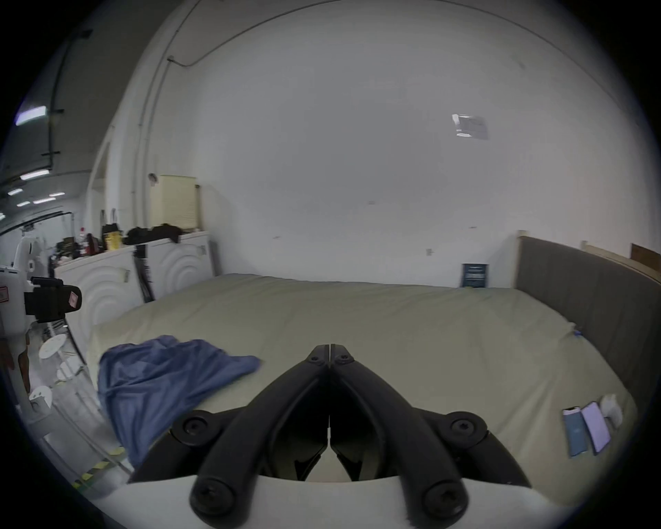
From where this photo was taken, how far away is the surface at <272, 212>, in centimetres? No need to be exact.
130 cm

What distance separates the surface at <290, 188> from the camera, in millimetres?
1219 mm

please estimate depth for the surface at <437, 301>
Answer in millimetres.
792 mm

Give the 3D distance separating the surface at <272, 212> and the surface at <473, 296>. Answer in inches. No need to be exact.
52 in

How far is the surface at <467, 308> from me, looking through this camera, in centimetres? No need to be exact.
69 cm

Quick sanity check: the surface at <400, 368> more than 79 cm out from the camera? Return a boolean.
false

